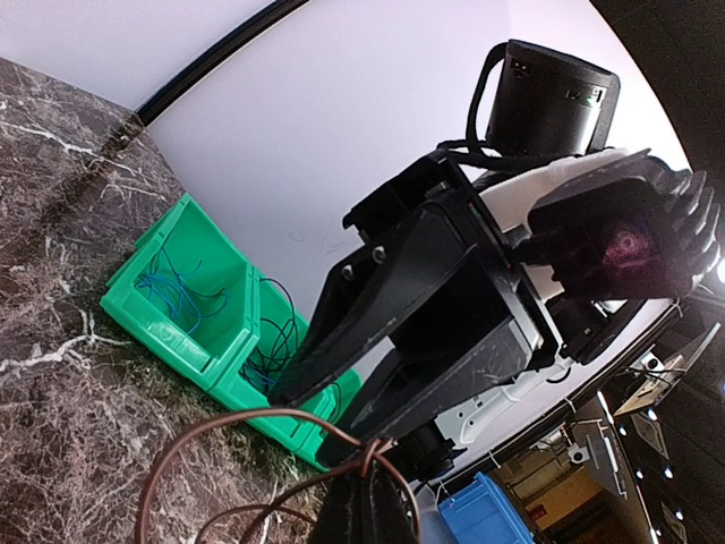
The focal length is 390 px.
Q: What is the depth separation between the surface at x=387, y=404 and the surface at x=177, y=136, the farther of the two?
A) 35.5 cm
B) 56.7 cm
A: B
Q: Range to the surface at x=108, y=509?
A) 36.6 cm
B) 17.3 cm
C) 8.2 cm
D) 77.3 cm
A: B
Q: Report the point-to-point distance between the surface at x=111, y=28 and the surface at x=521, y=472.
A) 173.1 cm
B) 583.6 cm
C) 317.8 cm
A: B
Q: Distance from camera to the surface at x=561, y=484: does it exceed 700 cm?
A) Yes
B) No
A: B
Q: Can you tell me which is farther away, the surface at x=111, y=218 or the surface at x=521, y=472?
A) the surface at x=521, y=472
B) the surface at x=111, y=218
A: A
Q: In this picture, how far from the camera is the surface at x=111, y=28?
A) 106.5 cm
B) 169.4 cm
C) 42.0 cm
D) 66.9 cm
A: C
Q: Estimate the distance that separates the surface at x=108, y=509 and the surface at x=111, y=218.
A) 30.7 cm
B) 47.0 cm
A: A
